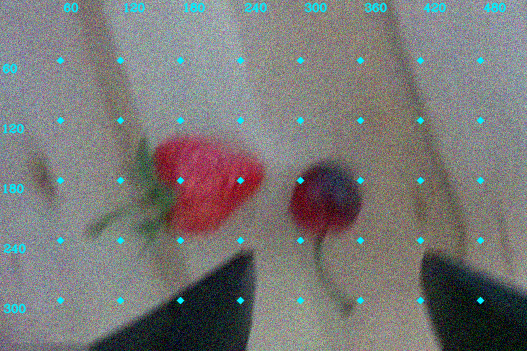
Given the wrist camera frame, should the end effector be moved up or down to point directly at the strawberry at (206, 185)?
Up
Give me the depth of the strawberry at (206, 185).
4 inches
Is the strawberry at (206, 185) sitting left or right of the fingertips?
Left
